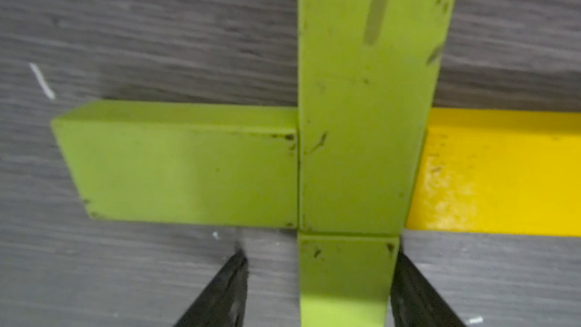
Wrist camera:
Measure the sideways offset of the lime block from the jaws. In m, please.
0.010 to the right
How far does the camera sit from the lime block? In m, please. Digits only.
0.077
